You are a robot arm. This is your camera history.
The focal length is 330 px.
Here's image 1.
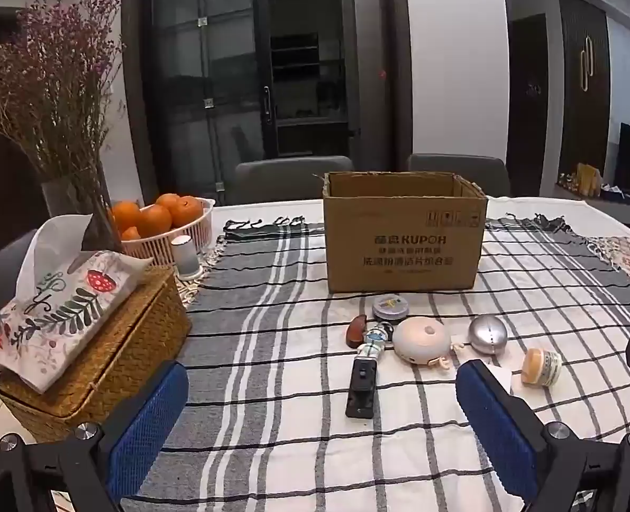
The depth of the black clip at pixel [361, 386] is 28 cm.
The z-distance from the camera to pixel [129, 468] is 6 cm.
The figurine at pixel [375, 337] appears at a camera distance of 36 cm.
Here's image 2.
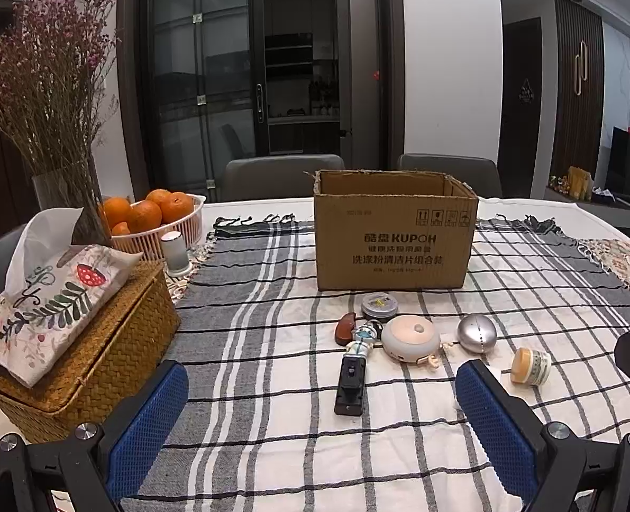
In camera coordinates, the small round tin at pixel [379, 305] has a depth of 42 cm.
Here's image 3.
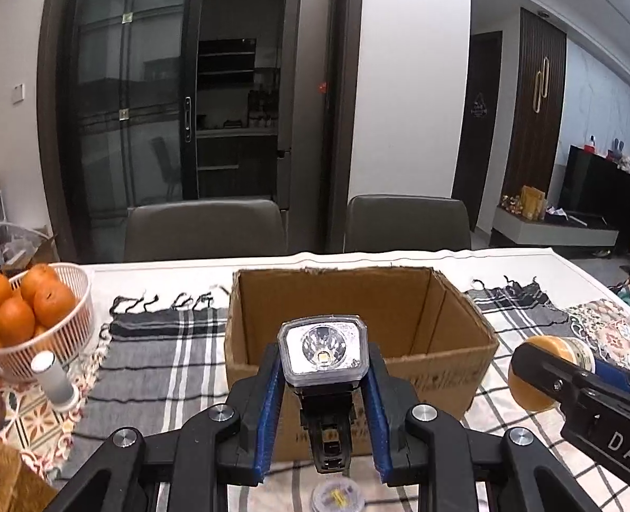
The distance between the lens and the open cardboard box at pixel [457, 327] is 32 cm.
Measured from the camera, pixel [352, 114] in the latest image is 138 cm away.
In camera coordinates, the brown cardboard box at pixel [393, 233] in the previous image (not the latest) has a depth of 44 cm.
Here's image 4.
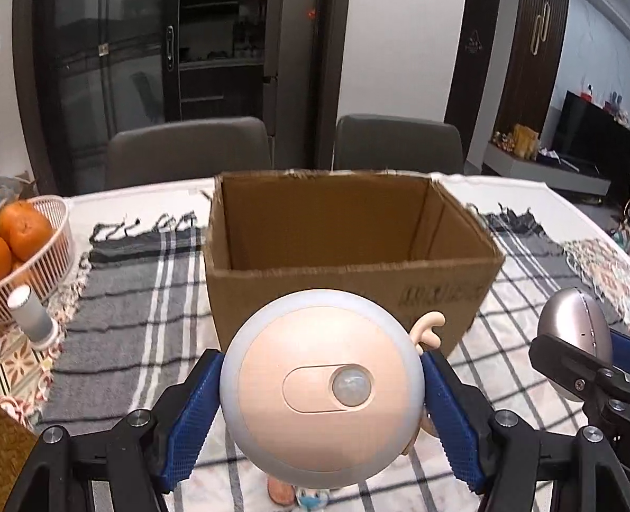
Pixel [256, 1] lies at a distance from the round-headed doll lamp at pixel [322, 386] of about 372 cm.
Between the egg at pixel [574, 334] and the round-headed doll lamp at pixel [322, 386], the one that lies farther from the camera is the egg.
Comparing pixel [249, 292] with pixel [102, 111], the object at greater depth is pixel [102, 111].
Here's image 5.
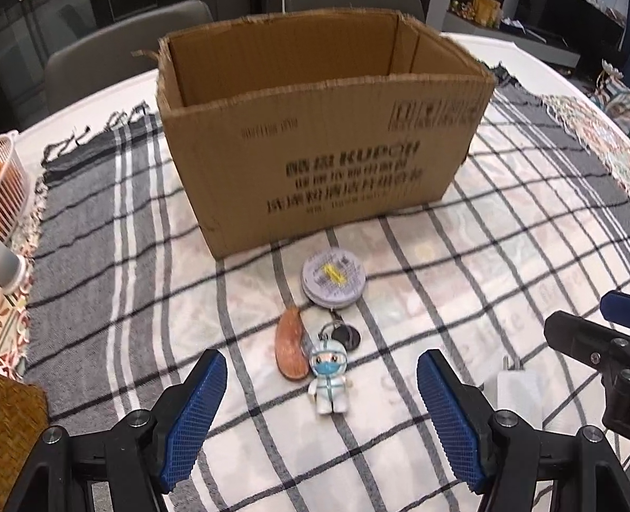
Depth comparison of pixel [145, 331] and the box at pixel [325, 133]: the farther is pixel [145, 331].
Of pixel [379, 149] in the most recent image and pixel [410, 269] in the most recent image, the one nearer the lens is pixel [379, 149] in the most recent image.
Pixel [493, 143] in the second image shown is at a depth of 160 cm.
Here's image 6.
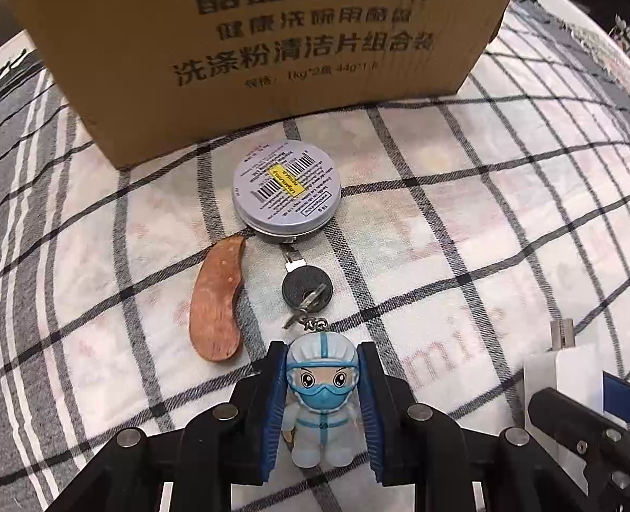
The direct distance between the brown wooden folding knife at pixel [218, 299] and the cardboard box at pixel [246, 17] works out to 12 cm.
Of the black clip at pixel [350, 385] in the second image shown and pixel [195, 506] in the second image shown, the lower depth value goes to pixel [195, 506] in the second image shown.
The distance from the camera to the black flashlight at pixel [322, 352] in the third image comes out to 9 cm.
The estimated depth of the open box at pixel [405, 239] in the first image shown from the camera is 43 cm.
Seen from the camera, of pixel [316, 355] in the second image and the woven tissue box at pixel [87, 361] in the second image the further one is pixel [316, 355] in the second image.
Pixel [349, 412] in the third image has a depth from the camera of 11 cm.
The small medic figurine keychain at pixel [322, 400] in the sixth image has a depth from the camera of 10 cm.
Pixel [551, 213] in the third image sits 238 cm from the camera.
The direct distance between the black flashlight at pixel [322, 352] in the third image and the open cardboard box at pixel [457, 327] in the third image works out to 27 cm.
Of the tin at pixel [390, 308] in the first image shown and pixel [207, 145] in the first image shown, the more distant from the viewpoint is pixel [207, 145] in the first image shown.
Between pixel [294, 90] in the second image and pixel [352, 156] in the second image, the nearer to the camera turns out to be pixel [352, 156] in the second image.
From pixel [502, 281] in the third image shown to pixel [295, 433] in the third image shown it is 61 cm.
